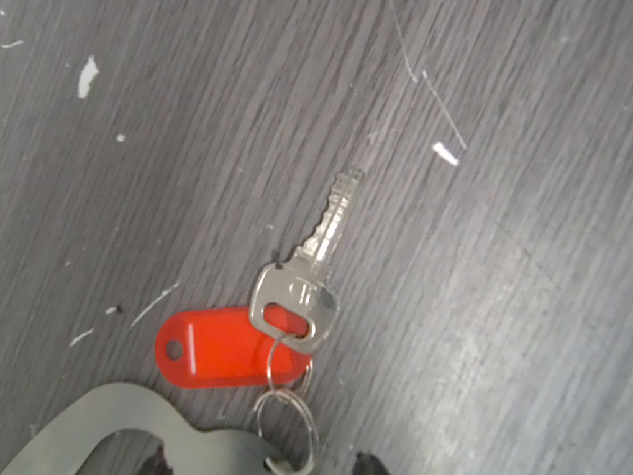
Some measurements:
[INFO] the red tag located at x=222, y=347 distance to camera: 12.3 centimeters.
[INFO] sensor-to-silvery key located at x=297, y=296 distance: 12.4 centimeters.
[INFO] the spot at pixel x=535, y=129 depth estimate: 12.6 centimeters.
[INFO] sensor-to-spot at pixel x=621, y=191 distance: 12.6 centimeters.
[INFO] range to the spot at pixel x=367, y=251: 12.6 centimeters.
